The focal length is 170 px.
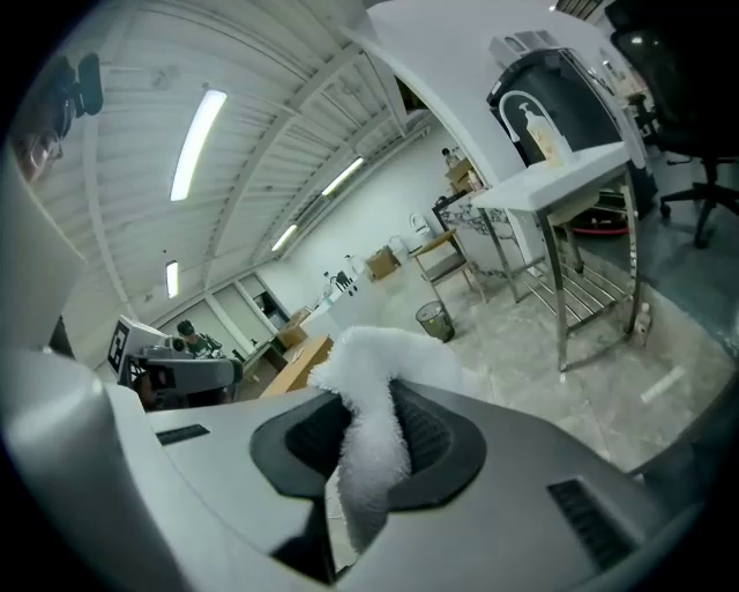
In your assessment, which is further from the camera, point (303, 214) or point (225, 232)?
point (303, 214)

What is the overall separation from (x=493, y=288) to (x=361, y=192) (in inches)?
170.68

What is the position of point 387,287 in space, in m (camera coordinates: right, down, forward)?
(0.337, -0.147, 3.785)

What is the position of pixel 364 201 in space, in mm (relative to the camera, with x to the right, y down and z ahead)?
(-216, -2578, 4516)

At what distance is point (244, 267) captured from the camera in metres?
4.469

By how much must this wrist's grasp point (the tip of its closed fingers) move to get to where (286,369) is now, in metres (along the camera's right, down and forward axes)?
(-0.817, 0.678, 1.402)

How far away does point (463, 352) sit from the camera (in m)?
1.064

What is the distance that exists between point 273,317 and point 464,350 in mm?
5524

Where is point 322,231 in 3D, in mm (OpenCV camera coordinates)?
(-1550, -1957, 5179)

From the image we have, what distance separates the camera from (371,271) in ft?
15.912

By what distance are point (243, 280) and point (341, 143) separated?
15.139 feet

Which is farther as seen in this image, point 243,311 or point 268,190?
point 243,311

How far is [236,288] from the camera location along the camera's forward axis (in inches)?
170.04

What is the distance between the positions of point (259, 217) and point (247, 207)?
638mm

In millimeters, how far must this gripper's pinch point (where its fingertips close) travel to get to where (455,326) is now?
1422

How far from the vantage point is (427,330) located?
4.196 feet

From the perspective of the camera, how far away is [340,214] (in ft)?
15.878

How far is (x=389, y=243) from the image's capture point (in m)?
4.830

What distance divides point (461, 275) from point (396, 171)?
11.720ft

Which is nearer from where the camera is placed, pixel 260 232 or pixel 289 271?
pixel 260 232

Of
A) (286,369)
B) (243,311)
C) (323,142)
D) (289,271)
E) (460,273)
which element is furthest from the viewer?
(289,271)

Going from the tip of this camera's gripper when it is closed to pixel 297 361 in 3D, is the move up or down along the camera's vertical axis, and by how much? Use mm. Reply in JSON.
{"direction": "down", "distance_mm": 586}

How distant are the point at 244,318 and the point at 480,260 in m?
5.383

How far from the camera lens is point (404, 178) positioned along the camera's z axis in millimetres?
3979

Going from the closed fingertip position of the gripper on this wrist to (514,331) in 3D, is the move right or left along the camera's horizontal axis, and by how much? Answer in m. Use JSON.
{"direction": "right", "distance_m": 0.901}

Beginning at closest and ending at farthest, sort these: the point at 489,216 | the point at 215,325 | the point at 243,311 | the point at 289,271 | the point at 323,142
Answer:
the point at 489,216
the point at 323,142
the point at 215,325
the point at 243,311
the point at 289,271

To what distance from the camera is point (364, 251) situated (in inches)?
203.01
